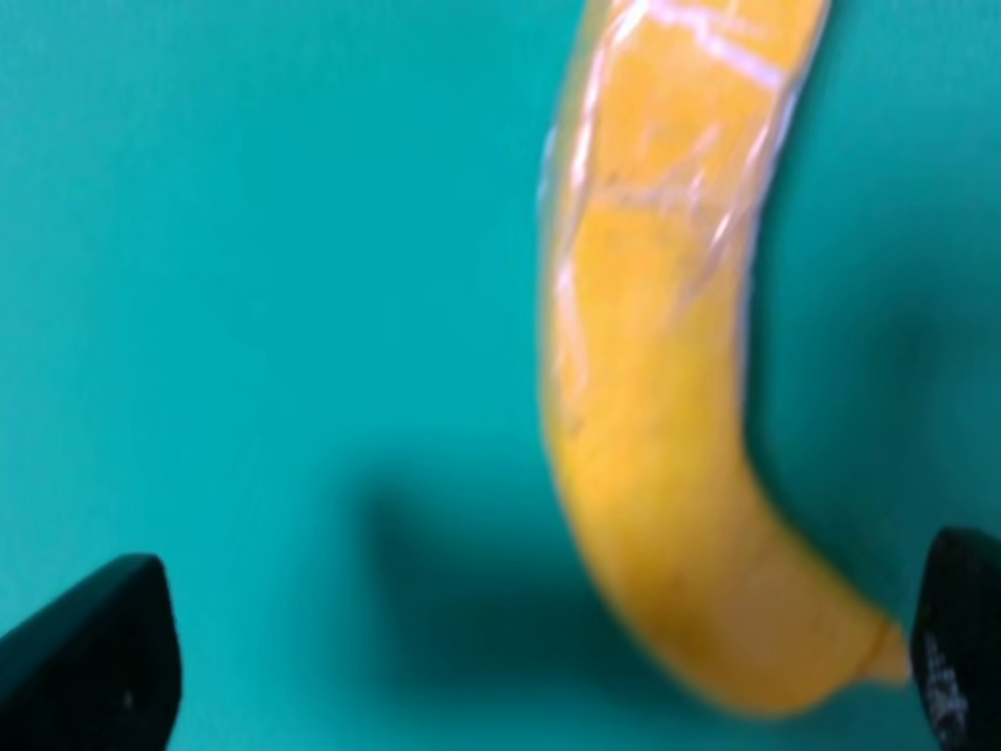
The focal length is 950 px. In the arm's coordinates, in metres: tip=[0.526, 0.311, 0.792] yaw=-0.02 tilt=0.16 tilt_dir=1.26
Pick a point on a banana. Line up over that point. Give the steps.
Banana: pixel (679, 94)
Spot straight below the gripper: (514, 483)
Gap right in the picture ≈ 0.026 m
Gap up in the picture ≈ 0.066 m
Picture right, in the arm's axes = (cos(yaw), sin(yaw)) = (cos(-0.02), sin(-0.02)) = (1.000, -0.020)
Picture up, in the arm's axes = (-sin(yaw), cos(yaw)) = (0.020, 1.000)
Move = gap right × picture right + gap up × picture up = 0.026 × (1.000, -0.020) + 0.066 × (0.020, 1.000) = (0.027, 0.065) m
Goal = tip + move = (0.526, 0.311) + (0.027, 0.065) = (0.553, 0.376) m
Length of the move = √(0.027² + 0.065²) = 0.070 m
Lined up already (within 0.02 m)? 0.070 ≥ 0.02, so no
